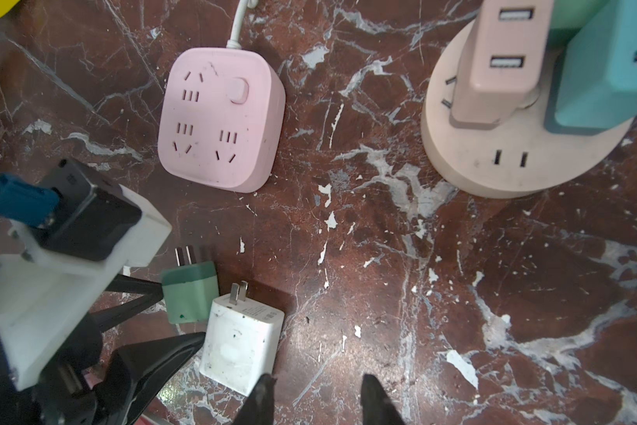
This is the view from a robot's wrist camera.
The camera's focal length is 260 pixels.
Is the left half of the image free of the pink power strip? no
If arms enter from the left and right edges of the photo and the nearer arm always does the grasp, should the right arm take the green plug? no
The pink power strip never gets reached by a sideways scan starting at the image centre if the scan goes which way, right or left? right
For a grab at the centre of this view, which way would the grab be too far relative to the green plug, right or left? right
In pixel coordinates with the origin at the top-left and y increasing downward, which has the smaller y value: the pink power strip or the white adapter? the pink power strip
